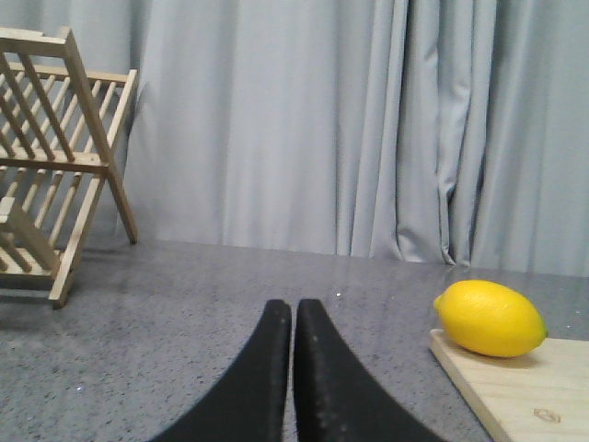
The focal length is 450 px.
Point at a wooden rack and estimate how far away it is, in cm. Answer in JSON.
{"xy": [62, 168], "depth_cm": 55.6}
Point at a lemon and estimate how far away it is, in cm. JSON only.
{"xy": [485, 317], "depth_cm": 38.1}
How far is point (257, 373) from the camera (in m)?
0.079
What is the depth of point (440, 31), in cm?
73.8
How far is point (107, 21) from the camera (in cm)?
71.3
